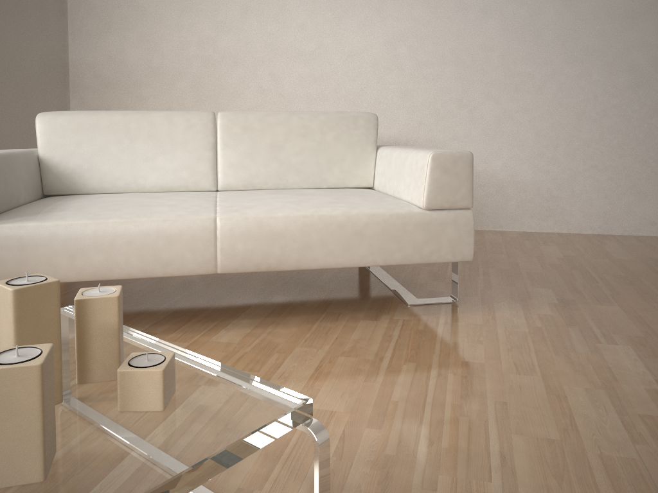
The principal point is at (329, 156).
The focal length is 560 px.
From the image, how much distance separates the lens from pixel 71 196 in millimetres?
2232

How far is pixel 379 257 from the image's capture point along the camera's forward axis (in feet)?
6.23

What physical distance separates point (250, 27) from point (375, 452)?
3314mm

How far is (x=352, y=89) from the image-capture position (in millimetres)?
3840

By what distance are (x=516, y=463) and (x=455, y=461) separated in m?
0.12

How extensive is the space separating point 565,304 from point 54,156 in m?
2.07

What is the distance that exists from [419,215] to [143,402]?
50.2 inches

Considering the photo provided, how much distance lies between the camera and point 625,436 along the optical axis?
1.19 meters

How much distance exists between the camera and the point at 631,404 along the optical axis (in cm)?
132

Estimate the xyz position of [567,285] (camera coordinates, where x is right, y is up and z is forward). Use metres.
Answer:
(0.99, -0.54, 2.34)

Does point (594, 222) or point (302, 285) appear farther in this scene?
point (594, 222)

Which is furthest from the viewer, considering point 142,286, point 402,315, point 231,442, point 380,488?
point 142,286

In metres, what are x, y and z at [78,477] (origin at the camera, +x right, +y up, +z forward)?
(-0.29, -0.37, 0.64)

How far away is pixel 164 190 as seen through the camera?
2.35 m

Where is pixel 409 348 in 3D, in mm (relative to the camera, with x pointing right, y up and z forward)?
(239, -571, 1669)

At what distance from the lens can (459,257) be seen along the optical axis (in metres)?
1.96

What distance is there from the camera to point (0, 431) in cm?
62

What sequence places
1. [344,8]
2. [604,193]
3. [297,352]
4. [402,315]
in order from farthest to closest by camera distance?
[344,8] → [604,193] → [402,315] → [297,352]

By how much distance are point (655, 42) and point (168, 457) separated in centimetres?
360

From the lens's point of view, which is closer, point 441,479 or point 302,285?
point 441,479

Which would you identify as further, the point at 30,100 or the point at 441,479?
the point at 30,100

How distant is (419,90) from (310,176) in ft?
5.05

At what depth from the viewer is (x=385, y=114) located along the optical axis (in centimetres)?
379
